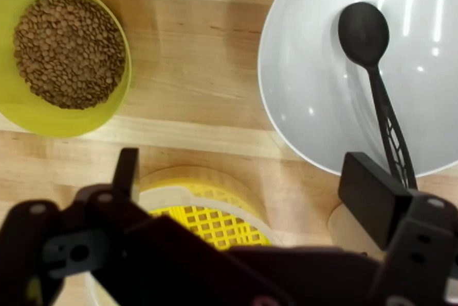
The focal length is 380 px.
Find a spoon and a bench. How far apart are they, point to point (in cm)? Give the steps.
Spoon: pixel (376, 83), depth ≈ 27.4 cm
Bench: pixel (194, 63), depth ≈ 31.5 cm
Difference across the image ≈ 13.2 cm
Depth difference = 31.5 - 27.4 = 4.1 cm
Straight-line distance = √(difference across the image² + depth difference²) = √(13.2² + 4.1²) = 13.8 cm
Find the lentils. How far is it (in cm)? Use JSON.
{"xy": [71, 52], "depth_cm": 30.5}
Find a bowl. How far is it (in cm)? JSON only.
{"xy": [453, 83], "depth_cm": 27.5}
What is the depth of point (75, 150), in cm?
35.7
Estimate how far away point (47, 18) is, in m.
0.30
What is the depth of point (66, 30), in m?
0.30
